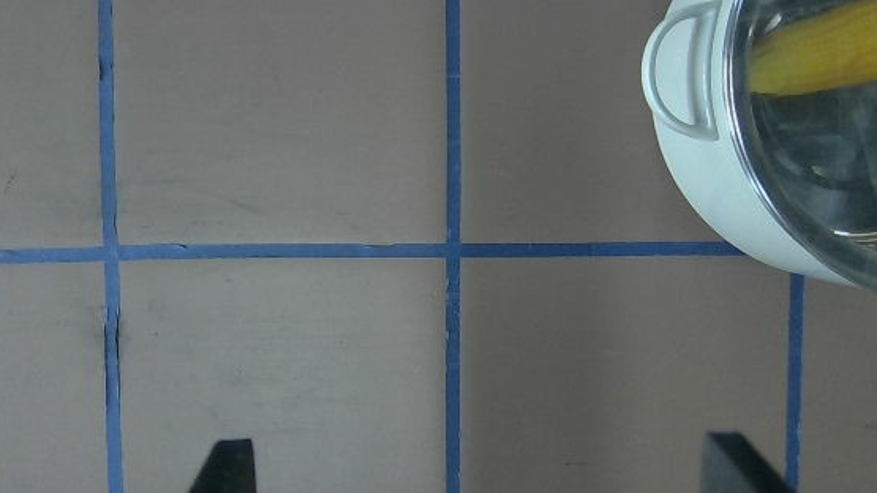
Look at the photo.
### How far would the fingers have to move in a straight line to touch the lid?
14.8 in

### How far do you have to raise or lower the gripper, in its own frame, to point straight at the corn?
4.5 in up

### How much does the wrist need to advance for the fingertips to be even with the corn?
10.6 in

### Sideways adjustment for the corn?
9.6 in right

